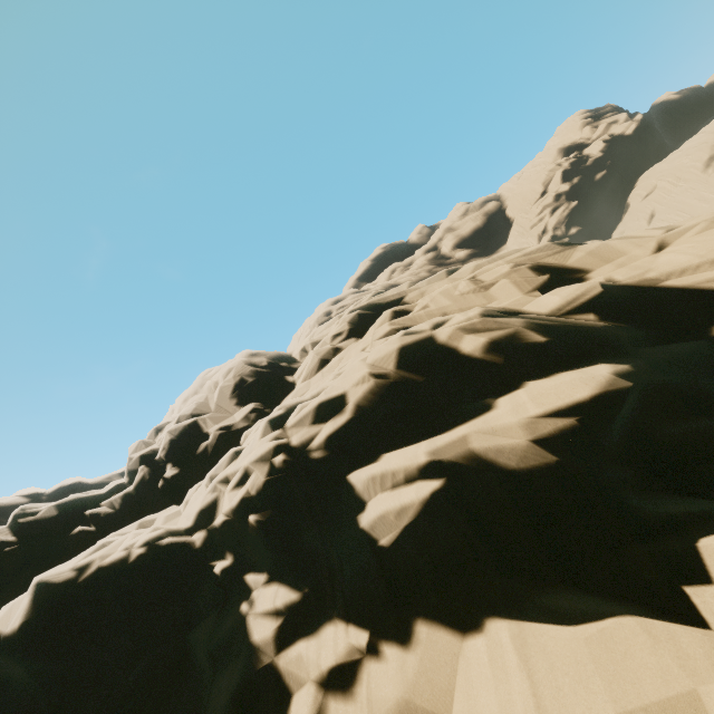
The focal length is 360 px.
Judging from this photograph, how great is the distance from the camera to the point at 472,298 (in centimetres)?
1292

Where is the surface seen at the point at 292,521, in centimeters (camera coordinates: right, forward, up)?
(-158, 879, -405)

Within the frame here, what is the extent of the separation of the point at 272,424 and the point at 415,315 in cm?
712

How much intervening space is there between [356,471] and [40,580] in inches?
351

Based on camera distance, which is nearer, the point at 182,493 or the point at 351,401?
the point at 351,401

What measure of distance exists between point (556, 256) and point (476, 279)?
2772 mm

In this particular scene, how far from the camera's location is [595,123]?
219 ft

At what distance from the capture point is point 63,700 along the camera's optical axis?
28.1 ft

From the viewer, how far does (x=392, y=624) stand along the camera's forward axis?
254 inches

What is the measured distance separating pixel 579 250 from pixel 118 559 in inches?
676

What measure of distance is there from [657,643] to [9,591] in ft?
62.1

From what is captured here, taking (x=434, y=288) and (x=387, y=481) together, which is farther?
(x=434, y=288)

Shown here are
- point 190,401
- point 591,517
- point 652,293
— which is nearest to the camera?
point 591,517

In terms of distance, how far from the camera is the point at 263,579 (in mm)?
8484

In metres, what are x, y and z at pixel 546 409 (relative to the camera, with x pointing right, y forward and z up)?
(3.27, 6.16, -0.91)

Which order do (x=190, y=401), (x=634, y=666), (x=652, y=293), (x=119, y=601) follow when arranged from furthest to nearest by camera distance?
(x=190, y=401), (x=119, y=601), (x=652, y=293), (x=634, y=666)

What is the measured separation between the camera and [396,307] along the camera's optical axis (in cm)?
1598

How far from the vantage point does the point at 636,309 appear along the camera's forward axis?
27.8 ft

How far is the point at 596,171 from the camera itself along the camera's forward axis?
59.8 meters

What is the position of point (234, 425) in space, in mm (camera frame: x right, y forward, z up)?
(-5491, 16047, -3084)

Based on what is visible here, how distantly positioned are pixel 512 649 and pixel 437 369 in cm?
514

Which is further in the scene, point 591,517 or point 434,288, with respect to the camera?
point 434,288

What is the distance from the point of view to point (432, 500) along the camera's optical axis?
6.30 metres
